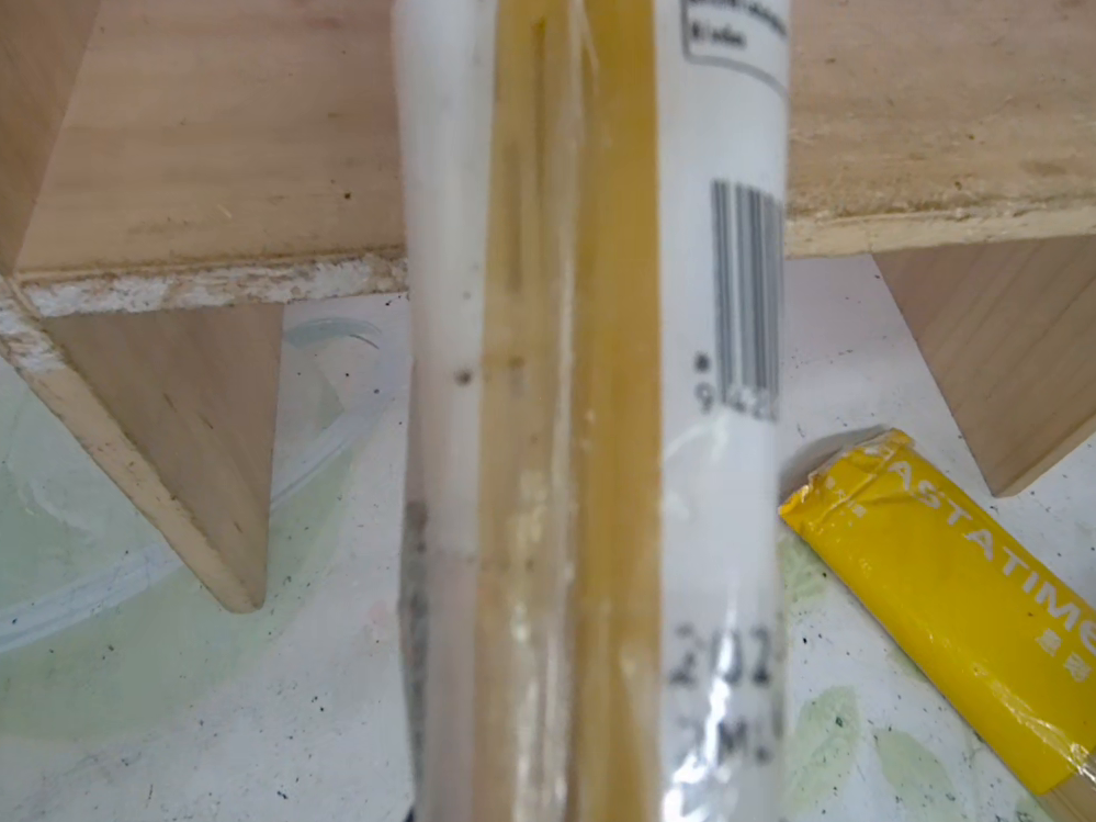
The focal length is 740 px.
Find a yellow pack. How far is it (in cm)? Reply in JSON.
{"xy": [1038, 671], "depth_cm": 31.9}
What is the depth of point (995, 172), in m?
0.211
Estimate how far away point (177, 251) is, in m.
0.167
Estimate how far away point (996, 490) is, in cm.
39.8
